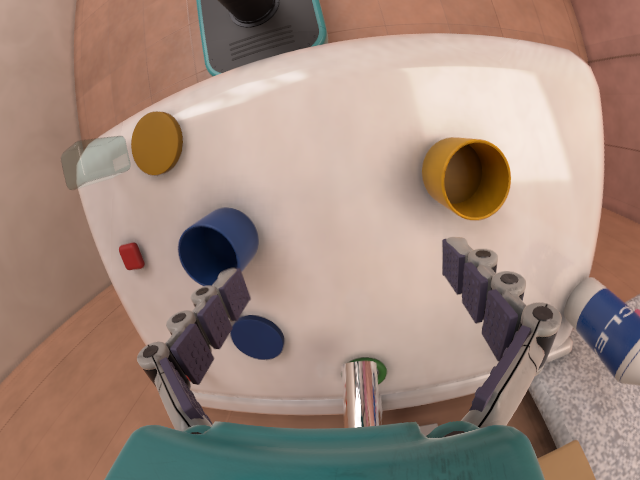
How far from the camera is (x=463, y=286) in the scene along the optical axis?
0.358 ft

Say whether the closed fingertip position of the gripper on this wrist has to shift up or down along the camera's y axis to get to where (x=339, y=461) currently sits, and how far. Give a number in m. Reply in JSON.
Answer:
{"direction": "down", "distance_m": 0.017}

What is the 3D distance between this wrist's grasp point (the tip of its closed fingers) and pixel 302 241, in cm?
12.9

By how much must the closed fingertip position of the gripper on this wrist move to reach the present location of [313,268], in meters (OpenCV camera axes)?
(-0.019, 0.012, 0.135)

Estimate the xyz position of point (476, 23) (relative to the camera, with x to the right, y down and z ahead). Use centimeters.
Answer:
(73.1, -101.1, 79.4)

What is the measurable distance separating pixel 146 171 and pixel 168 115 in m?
0.068

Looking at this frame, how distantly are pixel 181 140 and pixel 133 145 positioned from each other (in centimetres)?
6.8

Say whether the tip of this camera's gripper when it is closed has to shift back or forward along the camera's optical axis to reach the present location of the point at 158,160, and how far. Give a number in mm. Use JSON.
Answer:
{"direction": "forward", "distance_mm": 95}

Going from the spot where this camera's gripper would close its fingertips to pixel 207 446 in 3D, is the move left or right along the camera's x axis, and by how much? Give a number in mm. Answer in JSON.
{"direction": "left", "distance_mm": 33}

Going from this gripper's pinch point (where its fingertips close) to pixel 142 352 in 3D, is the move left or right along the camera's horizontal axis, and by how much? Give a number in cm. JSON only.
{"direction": "left", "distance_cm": 8.4}

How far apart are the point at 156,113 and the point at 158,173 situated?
0.067m

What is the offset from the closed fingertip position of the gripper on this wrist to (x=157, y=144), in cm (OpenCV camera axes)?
(-18.7, -12.1, 8.9)

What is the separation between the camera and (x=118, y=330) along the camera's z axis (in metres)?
0.844

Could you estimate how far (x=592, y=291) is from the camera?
225 millimetres

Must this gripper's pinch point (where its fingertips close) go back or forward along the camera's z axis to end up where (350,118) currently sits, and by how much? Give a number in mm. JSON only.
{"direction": "forward", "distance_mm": 76}

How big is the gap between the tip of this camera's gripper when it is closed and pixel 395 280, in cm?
15.1

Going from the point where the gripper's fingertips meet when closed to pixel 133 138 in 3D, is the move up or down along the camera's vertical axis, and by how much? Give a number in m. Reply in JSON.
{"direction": "up", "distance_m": 0.134}

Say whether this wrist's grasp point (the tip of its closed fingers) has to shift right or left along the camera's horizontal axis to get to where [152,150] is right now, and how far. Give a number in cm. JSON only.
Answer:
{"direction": "left", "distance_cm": 19.5}

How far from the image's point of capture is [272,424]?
1.444ft

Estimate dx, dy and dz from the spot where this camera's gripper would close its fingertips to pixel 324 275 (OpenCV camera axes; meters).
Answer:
(-0.007, 0.020, 0.137)
